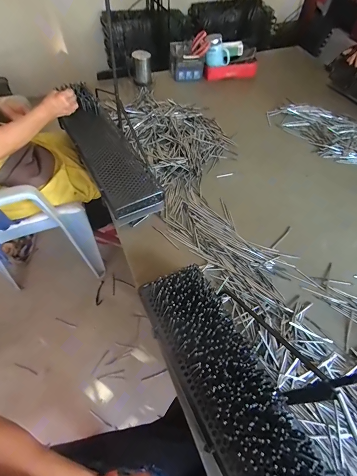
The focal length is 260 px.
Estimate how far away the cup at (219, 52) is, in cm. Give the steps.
Edge pixels: (217, 33), (217, 67)
Actual size ≈ 15.3 cm
Size in the image = 67 - 33 = 34 px
Distance = focal length × actual size / size in the image = 260 × 15.3 / 34 = 117.0 cm
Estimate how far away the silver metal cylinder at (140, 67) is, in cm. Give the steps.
Edge pixels: (141, 50), (142, 86)
Actual size ≈ 16.2 cm
Size in the image = √((142 - 141)² + (86 - 50)²) = 36 px
Distance = focal length × actual size / size in the image = 260 × 16.2 / 36 = 117.0 cm
